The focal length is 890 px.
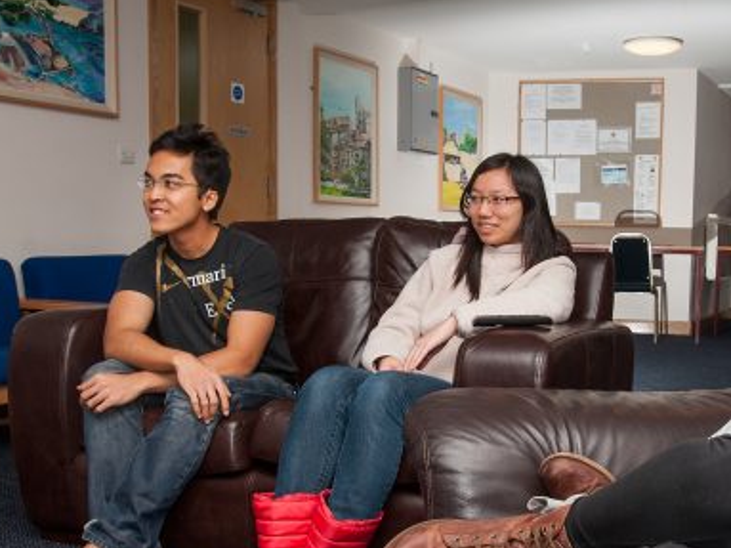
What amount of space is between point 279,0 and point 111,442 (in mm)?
4163

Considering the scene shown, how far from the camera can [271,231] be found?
2.87m

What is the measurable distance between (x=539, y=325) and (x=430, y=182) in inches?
209

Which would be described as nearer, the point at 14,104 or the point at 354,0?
the point at 14,104

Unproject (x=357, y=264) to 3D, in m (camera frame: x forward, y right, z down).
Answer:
(2.73, -0.02, -0.03)

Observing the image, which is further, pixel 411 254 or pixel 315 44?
pixel 315 44

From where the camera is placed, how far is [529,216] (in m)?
2.39

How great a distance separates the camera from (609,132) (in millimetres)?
8292

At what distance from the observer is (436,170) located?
7.50m

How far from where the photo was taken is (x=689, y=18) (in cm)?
614

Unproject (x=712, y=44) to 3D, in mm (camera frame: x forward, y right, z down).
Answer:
(6959, 2801, -1851)

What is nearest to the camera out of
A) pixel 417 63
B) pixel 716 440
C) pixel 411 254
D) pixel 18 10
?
pixel 716 440

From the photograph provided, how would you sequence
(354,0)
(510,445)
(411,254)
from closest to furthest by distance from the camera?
(510,445) < (411,254) < (354,0)

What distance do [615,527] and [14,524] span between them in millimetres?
2120

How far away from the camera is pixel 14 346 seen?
7.81 ft

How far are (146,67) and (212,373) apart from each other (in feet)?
10.3

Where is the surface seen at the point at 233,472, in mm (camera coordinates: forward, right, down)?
(2169, -311, 478)

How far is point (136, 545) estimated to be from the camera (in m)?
2.07

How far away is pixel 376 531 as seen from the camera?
203 cm

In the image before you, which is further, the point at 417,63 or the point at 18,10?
the point at 417,63

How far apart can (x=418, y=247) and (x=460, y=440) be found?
1.31 meters

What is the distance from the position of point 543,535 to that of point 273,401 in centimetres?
112

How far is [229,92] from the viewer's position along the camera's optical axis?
540cm
